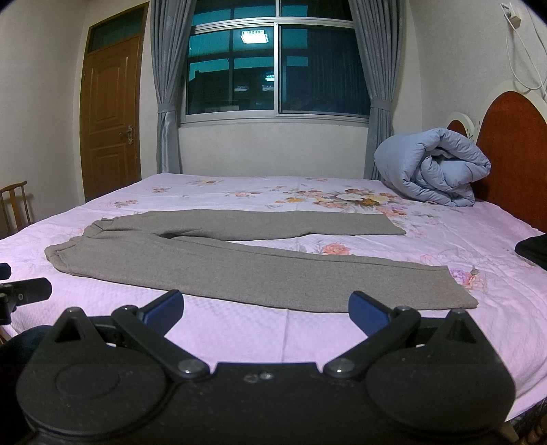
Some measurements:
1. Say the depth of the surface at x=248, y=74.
1.8 metres
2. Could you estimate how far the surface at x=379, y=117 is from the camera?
1.7 metres
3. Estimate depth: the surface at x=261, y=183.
1.3 metres
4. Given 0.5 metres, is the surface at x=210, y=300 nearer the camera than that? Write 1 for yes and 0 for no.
1
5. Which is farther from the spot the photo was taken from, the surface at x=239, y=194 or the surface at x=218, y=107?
The surface at x=218, y=107
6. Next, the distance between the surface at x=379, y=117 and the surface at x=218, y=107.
1.3 metres
